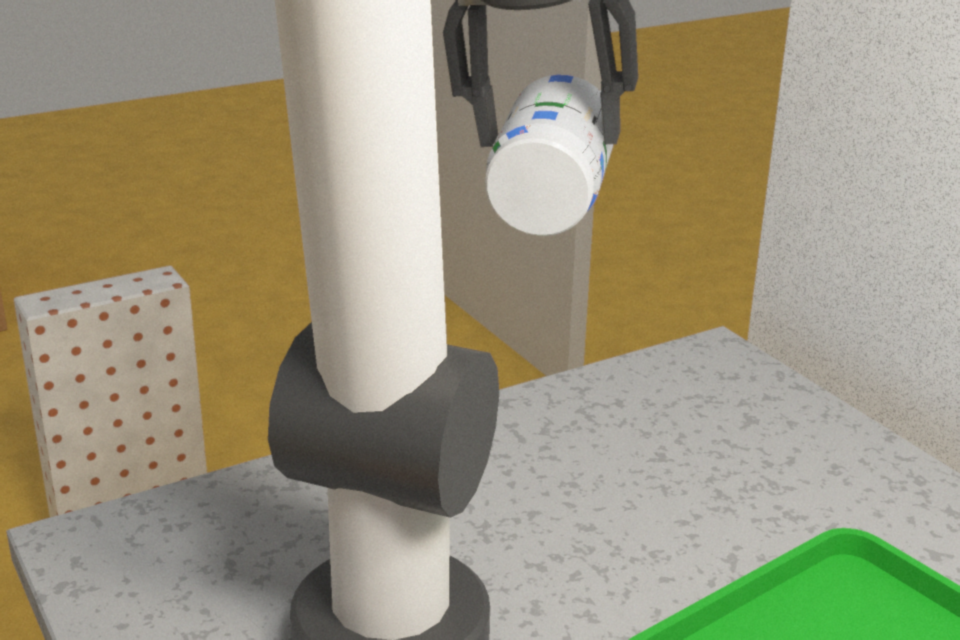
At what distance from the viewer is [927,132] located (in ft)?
3.323

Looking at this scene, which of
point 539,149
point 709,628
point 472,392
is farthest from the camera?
point 539,149

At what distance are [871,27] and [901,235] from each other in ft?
0.563

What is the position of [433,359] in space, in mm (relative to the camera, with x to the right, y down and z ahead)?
(-25, 21, 690)

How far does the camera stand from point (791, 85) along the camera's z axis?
1.132 meters

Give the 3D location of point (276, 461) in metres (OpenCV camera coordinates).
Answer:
(-0.115, 0.080, 0.725)

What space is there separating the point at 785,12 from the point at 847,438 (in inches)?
221.35

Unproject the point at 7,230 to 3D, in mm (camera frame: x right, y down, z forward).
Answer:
(-1385, -262, 3750)

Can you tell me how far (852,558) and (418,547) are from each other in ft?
1.106

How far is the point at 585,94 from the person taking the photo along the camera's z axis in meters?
0.957

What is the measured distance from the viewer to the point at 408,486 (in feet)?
2.285

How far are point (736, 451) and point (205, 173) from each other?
134.10 inches

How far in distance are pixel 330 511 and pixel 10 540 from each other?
293 millimetres

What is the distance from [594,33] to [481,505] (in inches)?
13.84

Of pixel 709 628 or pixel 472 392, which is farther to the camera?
pixel 709 628

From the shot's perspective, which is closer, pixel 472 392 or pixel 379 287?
pixel 379 287

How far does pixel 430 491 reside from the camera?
692mm

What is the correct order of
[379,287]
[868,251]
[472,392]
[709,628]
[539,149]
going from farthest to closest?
1. [868,251]
2. [539,149]
3. [709,628]
4. [472,392]
5. [379,287]

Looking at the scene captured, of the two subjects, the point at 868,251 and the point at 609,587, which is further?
the point at 868,251

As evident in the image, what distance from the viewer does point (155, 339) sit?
2.229m

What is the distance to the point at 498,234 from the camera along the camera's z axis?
3.085 meters

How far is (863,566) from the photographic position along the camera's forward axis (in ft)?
2.921

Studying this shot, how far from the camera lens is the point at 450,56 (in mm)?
917
